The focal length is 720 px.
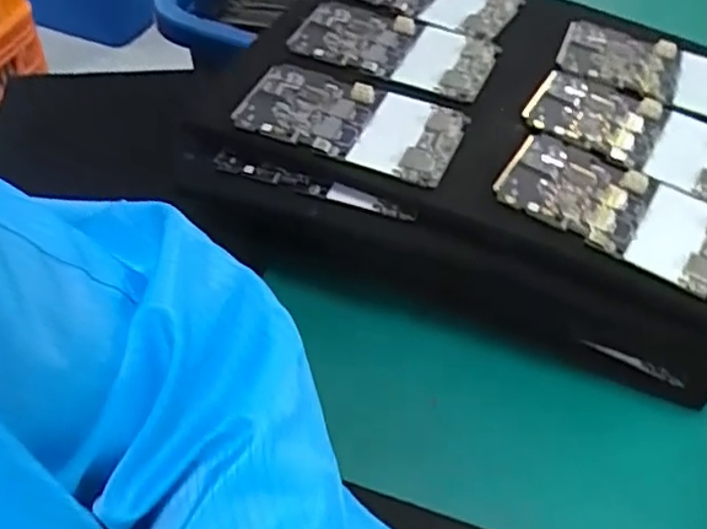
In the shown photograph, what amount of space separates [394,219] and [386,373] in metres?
0.100

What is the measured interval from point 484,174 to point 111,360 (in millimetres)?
224

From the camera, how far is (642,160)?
0.418 metres

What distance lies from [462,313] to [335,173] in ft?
0.368

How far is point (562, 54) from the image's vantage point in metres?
0.471

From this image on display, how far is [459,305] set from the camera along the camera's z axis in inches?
16.76

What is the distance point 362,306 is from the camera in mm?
447

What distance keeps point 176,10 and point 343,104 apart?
444 millimetres

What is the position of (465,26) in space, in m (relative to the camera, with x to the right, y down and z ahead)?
(0.076, -0.162, 0.488)

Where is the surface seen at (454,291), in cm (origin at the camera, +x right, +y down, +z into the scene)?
(5.9, 1.6, 41.9)

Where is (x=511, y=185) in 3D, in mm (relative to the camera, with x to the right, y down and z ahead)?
(87, -43, 395)

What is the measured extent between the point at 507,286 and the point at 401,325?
0.077m

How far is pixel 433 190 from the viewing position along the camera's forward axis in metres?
0.399

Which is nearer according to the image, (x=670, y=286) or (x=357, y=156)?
(x=670, y=286)

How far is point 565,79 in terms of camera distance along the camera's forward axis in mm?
456

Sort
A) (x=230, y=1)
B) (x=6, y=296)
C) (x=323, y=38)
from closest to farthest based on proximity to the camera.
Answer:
(x=6, y=296) < (x=323, y=38) < (x=230, y=1)

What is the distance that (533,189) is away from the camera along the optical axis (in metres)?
0.396

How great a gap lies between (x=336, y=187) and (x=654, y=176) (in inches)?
7.16

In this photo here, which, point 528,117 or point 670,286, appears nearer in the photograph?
point 670,286

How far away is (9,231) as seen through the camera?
256 mm

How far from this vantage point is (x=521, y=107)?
43.7cm

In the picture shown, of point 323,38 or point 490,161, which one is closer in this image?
point 490,161

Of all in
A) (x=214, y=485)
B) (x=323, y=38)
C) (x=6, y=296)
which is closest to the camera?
(x=6, y=296)
